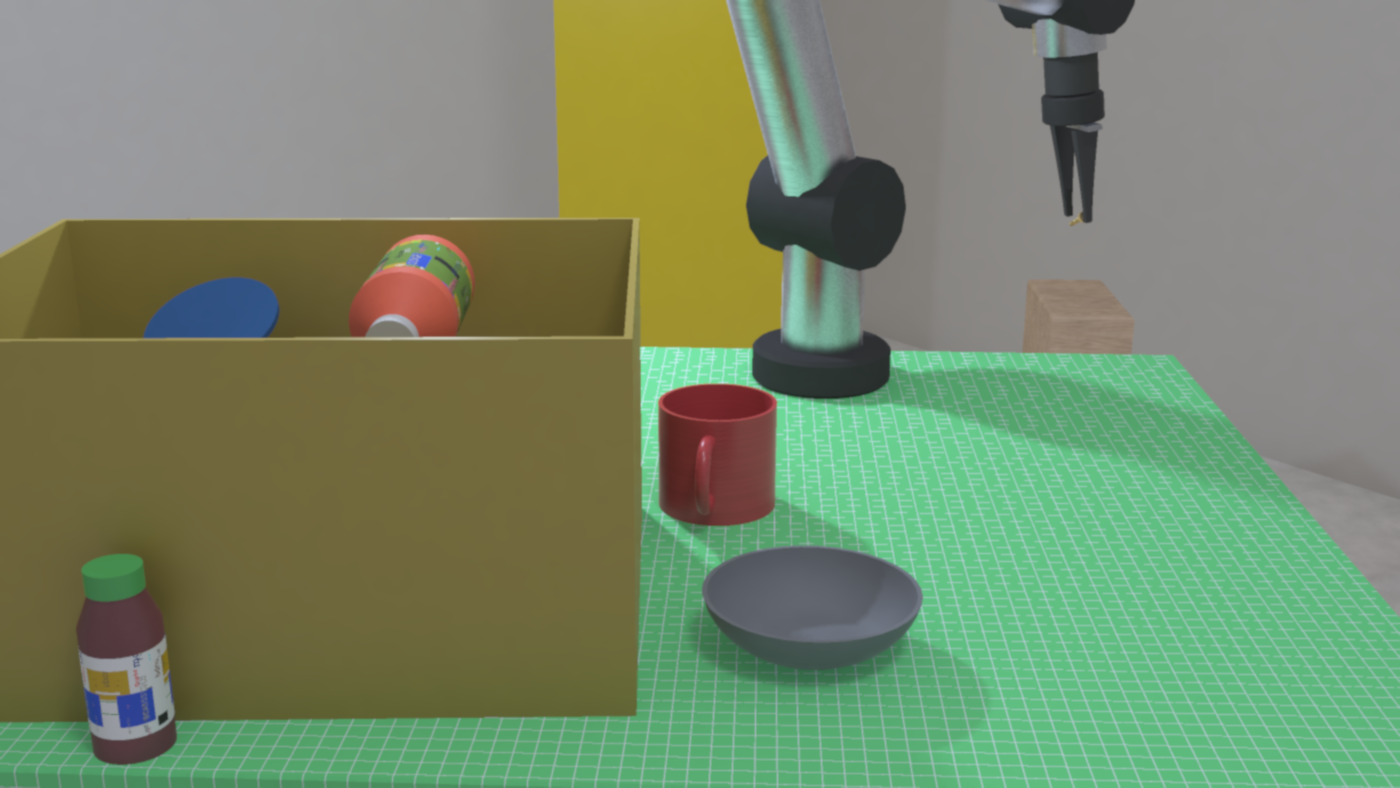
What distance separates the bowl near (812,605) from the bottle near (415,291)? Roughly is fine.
Close to 32 cm.
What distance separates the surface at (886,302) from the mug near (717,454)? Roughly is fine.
Close to 307 cm.
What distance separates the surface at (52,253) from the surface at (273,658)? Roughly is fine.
Close to 37 cm.
